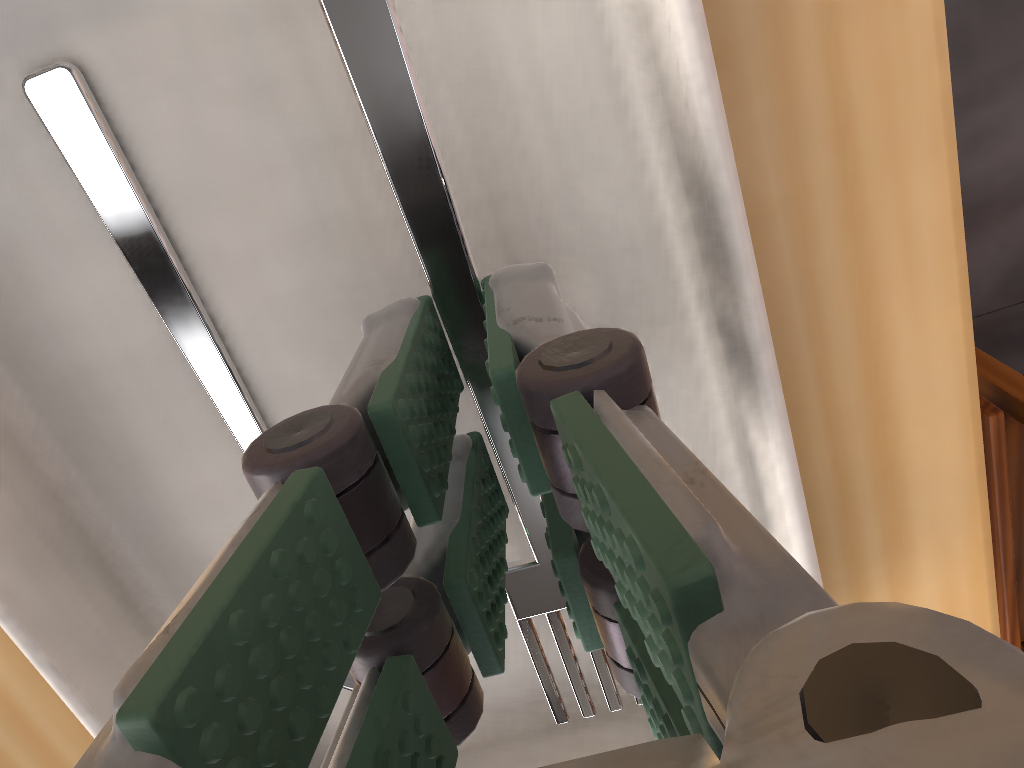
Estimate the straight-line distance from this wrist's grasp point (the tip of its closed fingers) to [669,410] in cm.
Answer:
6.3

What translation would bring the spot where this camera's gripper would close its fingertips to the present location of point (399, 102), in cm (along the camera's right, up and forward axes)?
(-1.6, 5.6, -1.0)

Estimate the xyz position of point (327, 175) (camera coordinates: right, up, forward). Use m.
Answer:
(-0.039, 0.044, 0.151)

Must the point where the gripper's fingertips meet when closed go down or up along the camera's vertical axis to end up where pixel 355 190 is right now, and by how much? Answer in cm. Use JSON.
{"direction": "up", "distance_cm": 5.1}

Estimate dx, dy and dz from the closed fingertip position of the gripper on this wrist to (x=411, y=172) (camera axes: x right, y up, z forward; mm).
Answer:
(-14, 46, -6)

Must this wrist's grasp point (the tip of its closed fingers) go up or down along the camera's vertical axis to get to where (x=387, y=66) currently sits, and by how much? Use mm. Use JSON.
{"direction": "up", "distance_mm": 61}

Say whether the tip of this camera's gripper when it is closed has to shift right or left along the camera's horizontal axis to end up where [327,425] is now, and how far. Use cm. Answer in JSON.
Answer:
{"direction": "left", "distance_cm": 2.0}

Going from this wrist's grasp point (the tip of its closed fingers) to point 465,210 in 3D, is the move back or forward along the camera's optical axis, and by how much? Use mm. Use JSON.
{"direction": "forward", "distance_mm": 26}

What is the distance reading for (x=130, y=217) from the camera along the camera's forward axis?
0.151 m

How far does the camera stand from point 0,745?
0.732ft

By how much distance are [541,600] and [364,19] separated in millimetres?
120

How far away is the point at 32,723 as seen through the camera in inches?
8.65

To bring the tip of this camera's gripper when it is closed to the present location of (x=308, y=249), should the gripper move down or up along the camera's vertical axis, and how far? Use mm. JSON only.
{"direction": "up", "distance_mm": 40}

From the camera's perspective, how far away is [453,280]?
0.131 meters

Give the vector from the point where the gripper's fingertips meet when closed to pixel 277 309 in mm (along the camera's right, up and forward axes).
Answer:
(-50, 27, 34)

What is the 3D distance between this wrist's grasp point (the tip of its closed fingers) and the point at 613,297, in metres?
0.053

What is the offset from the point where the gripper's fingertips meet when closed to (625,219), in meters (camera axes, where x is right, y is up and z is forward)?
(0.027, 0.046, 0.028)

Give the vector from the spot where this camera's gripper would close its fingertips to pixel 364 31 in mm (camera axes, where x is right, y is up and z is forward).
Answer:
(-20, 66, -15)
